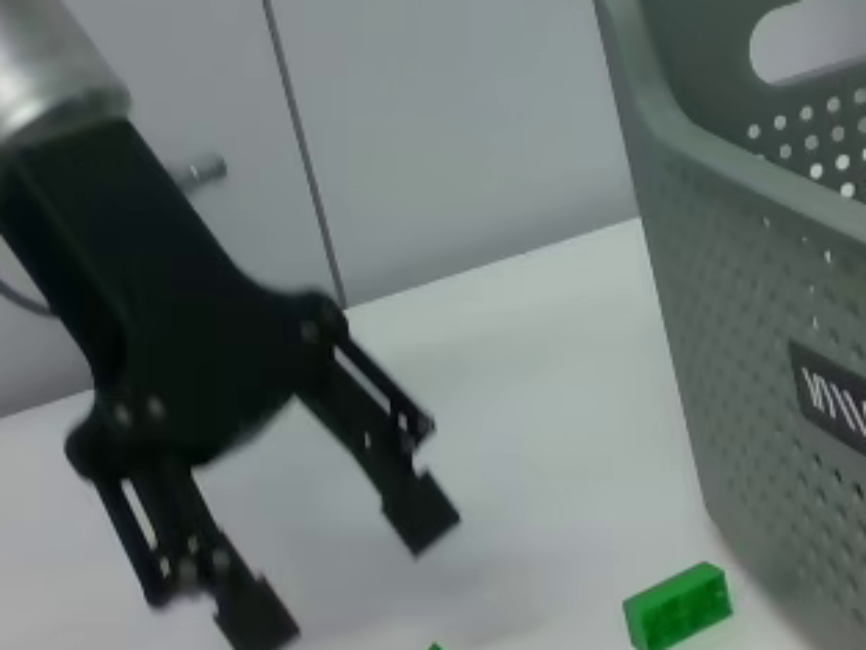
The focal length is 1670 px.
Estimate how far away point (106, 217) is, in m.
0.476
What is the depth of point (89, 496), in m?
0.712
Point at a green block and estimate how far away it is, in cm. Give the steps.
Pixel: (684, 604)
Opposite edges: (630, 632), (726, 584)
Span in pixels = sqrt((726 - 630)^2 + (632 - 584)^2) = 107 px
Actual span: about 3.4 cm
Depth = focal length * actual span / span in pixels = 1670 * 3.4 / 107 = 53.1 cm
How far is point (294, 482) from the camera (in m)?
0.676
